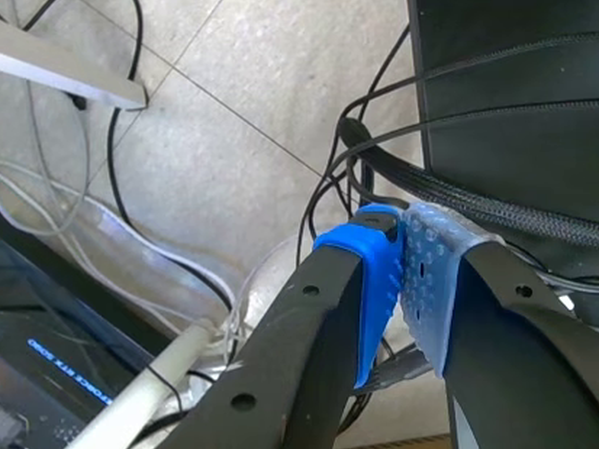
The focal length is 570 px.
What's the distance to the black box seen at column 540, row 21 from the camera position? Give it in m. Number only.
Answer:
0.323
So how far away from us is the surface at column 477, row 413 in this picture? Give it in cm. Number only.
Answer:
9.4
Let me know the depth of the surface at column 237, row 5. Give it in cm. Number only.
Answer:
81.0
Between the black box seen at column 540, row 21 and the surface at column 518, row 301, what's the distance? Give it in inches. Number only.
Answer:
11.8
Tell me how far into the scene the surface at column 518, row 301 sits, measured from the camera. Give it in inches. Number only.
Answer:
3.2
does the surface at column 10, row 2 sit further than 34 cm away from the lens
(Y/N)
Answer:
Y
